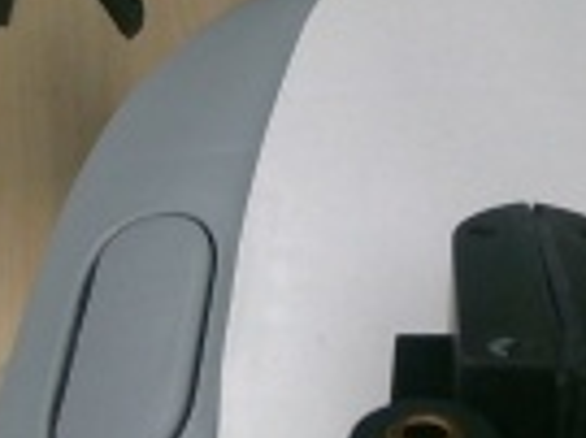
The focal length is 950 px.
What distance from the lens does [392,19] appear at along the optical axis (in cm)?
16.7

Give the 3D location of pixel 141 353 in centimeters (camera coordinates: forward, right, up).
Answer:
(13.5, -2.0, -1.9)

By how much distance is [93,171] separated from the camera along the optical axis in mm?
162

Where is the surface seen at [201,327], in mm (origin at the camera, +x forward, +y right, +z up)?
(134, -12, -15)

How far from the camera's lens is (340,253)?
0.125 meters

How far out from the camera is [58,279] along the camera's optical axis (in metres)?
0.150

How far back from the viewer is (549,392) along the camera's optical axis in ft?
0.242

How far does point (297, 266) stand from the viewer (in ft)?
0.449

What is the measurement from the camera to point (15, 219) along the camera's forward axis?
487mm

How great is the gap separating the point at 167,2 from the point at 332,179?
17.78 inches

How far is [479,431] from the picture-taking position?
69 millimetres

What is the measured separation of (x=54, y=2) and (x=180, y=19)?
0.081 metres

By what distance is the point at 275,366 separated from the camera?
128 millimetres

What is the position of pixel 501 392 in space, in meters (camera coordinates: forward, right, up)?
(0.075, 0.017, -0.014)
